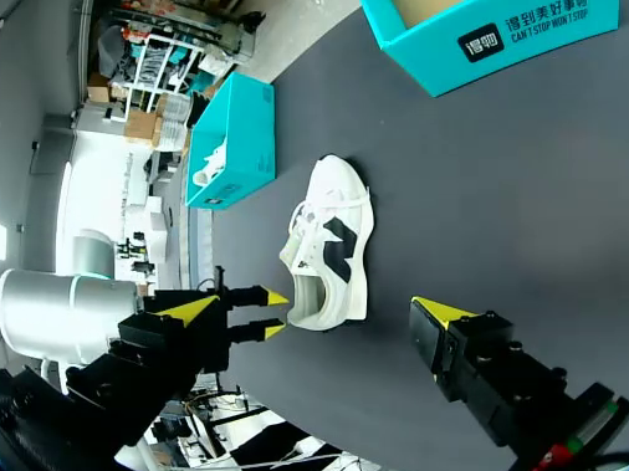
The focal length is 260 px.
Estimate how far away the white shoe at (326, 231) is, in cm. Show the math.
True span: about 28.0 cm
Opposite edges: (319, 329), (333, 155)
Span in pixels = sqrt((333 - 319)^2 + (329 - 155)^2) = 175 px
Depth = focal length * true span / span in pixels = 260 * 28.0 / 175 = 41.6 cm
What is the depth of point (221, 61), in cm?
288.5
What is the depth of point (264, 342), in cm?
63.2
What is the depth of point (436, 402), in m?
0.279
